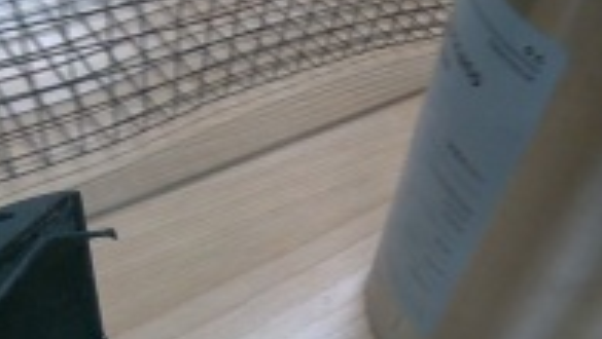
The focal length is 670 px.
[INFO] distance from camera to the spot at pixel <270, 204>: 268 millimeters
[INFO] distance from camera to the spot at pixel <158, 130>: 290 millimeters
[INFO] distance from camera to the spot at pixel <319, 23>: 359 millimeters
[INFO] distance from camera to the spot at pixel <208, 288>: 237 millimeters
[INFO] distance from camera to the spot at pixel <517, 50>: 135 millimeters
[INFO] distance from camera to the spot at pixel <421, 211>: 183 millimeters
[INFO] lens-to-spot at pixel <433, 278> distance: 186 millimeters
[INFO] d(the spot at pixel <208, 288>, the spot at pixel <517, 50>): 144 millimeters
